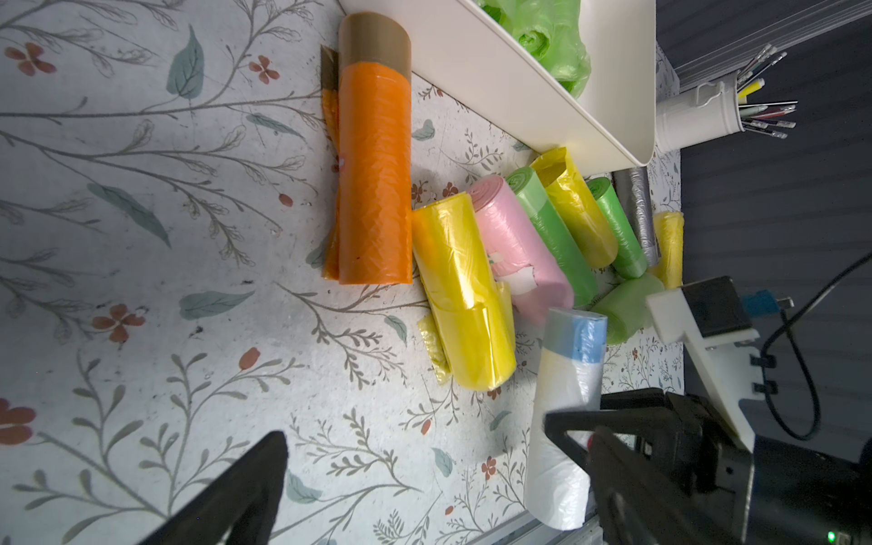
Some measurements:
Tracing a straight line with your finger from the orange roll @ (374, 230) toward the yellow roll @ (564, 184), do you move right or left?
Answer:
right
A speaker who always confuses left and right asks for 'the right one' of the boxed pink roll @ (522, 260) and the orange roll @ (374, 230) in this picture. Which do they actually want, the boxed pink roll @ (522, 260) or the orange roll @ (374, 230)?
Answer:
the orange roll
